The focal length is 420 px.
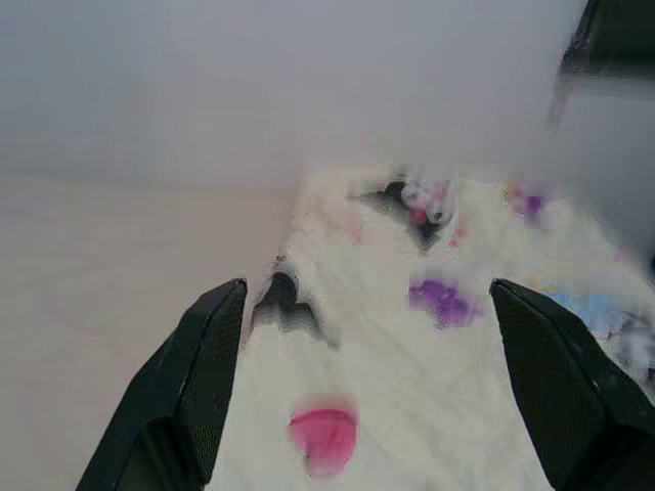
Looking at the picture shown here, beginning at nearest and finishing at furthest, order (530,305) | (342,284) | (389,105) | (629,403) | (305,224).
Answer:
(629,403)
(530,305)
(342,284)
(305,224)
(389,105)

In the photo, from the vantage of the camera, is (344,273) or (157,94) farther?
(157,94)

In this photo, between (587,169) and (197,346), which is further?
(587,169)

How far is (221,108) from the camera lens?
90.7 centimetres

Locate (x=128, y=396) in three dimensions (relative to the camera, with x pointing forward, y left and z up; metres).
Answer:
(0.069, 0.033, -0.026)

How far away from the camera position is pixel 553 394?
8.2 cm

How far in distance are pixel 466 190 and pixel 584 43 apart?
14.45 inches

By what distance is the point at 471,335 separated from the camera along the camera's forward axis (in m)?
0.54

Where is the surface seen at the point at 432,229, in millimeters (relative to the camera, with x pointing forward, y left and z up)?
(783, -197, 21)

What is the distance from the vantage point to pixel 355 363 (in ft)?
1.58

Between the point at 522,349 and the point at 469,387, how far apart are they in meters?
0.41

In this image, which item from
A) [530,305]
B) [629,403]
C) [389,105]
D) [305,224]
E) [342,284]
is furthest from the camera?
[389,105]

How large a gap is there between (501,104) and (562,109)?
0.13 m

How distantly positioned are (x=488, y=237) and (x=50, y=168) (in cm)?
98.7

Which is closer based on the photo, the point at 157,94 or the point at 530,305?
the point at 530,305

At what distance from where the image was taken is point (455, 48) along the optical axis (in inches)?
33.26

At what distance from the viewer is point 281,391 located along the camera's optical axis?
43.7 cm

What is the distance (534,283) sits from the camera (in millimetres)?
660

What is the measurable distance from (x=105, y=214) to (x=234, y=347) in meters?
0.88

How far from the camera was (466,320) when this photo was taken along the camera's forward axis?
0.57 meters

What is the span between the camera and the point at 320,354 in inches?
19.26

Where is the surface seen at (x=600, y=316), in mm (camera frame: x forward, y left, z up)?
(588, -385, -107)

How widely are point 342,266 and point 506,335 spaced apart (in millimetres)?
548
